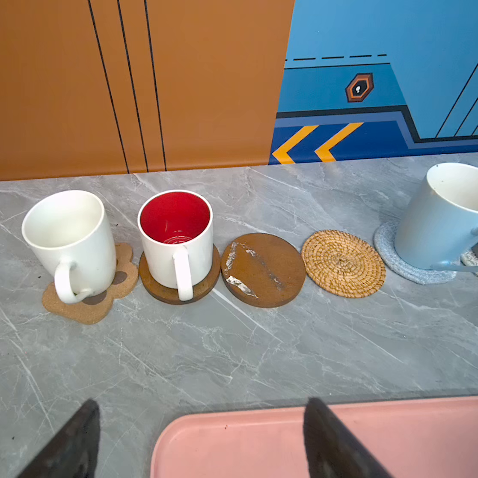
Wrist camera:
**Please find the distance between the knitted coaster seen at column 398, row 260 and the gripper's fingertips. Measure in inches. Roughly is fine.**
16 inches in a straight line.

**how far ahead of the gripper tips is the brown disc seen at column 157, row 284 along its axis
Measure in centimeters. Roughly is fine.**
25 centimeters more.

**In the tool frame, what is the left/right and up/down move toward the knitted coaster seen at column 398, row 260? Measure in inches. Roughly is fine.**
It's 11 inches right and 4 inches down.

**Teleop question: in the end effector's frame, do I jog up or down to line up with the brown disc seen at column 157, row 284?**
It's down in the gripper's frame.

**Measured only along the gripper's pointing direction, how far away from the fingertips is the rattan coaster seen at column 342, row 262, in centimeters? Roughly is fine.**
28 centimeters or so.

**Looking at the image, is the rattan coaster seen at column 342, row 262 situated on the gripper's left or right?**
Right, as far as I can tell.

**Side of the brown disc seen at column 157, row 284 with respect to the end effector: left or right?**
I'd say left.

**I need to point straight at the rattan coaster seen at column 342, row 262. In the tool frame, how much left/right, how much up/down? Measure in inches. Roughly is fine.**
You'd move 8 inches right and 4 inches down.

